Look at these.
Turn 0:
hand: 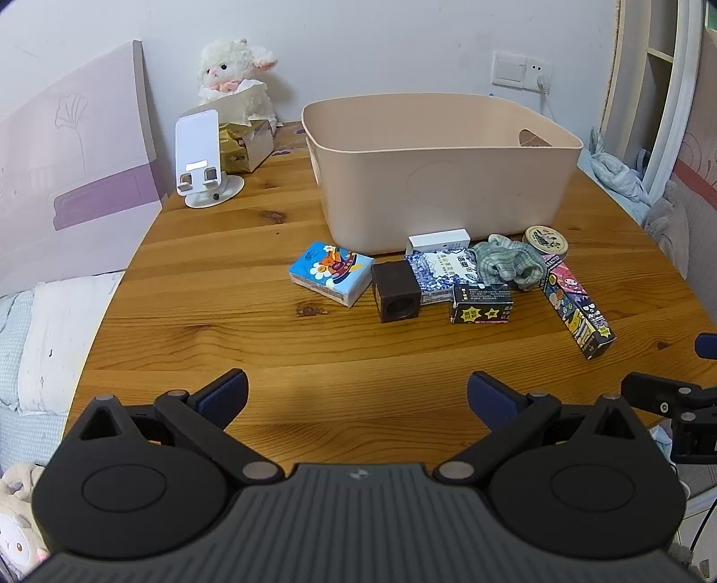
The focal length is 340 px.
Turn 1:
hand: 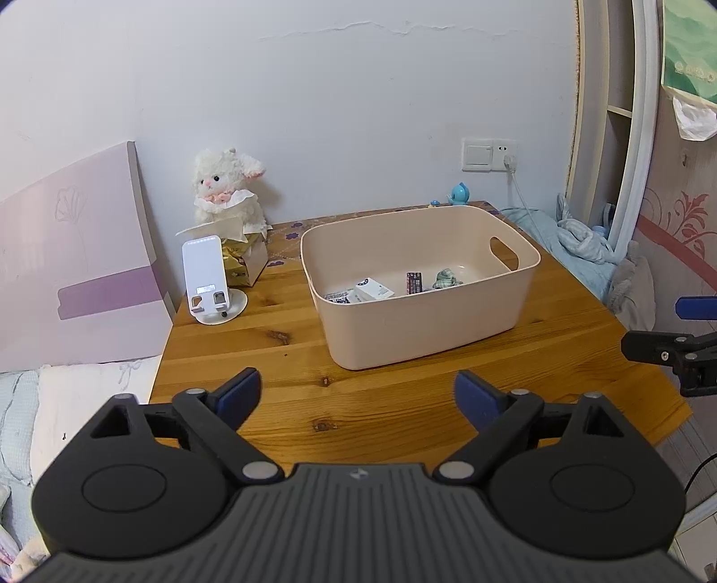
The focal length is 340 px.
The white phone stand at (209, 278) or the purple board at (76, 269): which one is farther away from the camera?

purple board

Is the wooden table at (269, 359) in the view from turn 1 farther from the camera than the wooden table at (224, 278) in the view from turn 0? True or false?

true

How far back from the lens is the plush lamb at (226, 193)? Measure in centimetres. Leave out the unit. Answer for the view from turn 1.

61.2

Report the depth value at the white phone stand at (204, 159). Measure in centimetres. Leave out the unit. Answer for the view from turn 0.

38.8

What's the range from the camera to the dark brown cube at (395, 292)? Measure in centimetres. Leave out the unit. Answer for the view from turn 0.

25.8

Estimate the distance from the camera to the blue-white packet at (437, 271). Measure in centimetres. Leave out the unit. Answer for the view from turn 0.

28.4

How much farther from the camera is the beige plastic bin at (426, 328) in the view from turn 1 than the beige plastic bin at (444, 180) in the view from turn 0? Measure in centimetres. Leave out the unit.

9.8

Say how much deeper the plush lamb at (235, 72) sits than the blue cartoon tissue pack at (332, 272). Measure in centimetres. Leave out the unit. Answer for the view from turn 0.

19.7

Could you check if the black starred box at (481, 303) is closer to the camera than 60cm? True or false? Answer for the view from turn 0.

true

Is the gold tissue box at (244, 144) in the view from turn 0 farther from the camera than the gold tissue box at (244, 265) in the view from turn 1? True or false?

false

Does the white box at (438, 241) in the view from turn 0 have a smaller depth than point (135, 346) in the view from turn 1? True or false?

true

